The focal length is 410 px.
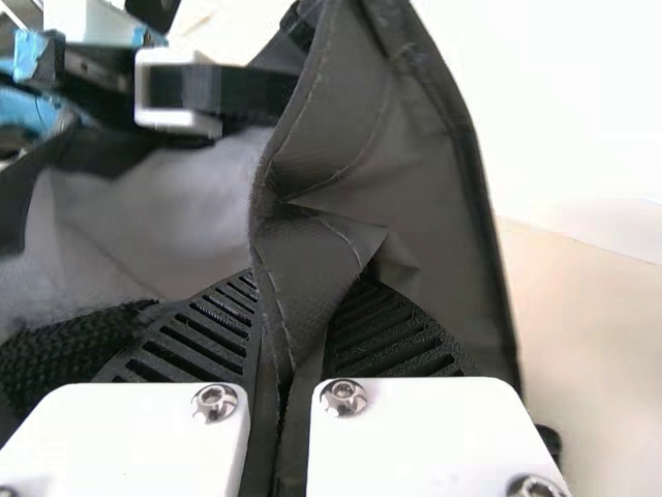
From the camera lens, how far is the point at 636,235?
1.256ft

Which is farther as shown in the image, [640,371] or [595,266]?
[595,266]

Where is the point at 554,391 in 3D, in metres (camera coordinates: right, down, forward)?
(0.197, 0.127, 0.356)

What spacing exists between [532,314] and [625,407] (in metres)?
0.114

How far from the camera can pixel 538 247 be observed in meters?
0.466

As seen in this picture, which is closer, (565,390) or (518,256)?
(565,390)

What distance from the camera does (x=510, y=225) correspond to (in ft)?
1.669

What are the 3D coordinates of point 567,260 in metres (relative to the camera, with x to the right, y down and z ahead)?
(0.256, 0.014, 0.438)

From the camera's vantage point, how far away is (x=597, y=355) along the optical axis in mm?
360

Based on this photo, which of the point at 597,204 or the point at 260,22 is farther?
the point at 260,22

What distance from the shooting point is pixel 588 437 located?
32.2 centimetres

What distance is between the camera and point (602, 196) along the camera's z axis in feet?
1.259

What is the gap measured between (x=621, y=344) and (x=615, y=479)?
0.114 m

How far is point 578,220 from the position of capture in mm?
427

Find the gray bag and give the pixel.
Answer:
(321, 249)

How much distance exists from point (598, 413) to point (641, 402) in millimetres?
33

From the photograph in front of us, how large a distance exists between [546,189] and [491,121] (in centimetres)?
9.5

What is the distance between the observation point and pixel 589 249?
1.427 feet
